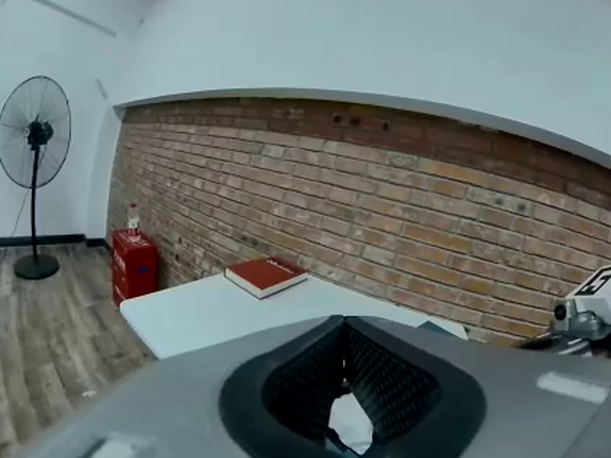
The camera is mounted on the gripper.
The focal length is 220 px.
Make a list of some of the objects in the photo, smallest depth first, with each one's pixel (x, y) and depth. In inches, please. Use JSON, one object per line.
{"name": "white table", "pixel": [212, 310], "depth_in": 18.0}
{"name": "red book", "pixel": [262, 279], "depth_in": 24.8}

